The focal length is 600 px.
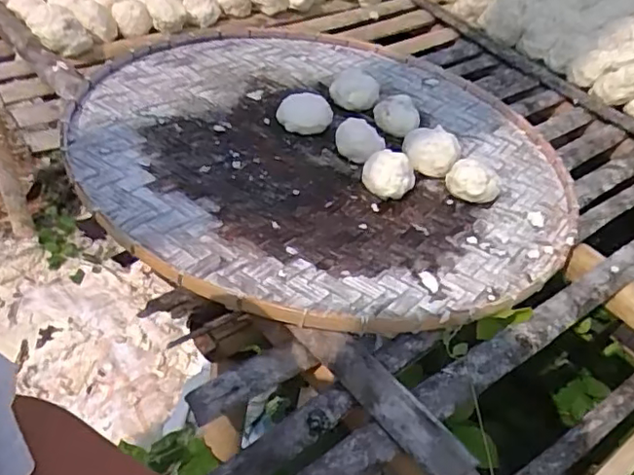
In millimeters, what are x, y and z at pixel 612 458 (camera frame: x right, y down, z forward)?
(382, 287, 757)

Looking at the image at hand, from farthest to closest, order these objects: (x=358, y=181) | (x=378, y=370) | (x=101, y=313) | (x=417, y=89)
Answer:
(x=101, y=313)
(x=417, y=89)
(x=358, y=181)
(x=378, y=370)

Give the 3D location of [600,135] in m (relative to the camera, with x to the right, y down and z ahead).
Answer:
(0.515, -0.185, 1.079)

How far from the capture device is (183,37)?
3.535 ft

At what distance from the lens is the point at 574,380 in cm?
148.2

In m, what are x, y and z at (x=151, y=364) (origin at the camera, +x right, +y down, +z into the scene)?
(-0.440, 0.339, 1.592)

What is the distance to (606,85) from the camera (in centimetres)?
114.1

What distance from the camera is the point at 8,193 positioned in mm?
1812

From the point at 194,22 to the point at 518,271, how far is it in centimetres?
76.7

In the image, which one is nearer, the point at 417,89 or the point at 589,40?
the point at 417,89

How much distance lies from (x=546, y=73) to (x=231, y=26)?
2.070ft

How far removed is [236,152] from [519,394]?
0.80 metres

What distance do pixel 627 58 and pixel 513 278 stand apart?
696mm

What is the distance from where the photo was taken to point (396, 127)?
0.97 m

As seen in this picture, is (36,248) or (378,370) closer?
(378,370)

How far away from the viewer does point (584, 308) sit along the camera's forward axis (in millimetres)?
749

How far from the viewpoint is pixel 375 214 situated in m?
0.81

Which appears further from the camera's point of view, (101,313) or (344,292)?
(101,313)

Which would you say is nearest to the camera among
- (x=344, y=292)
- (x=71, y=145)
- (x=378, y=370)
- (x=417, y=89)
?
(x=378, y=370)

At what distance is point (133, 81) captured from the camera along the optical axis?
36.92 inches

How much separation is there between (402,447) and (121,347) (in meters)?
1.24

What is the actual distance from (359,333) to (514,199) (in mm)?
386

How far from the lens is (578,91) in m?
1.16
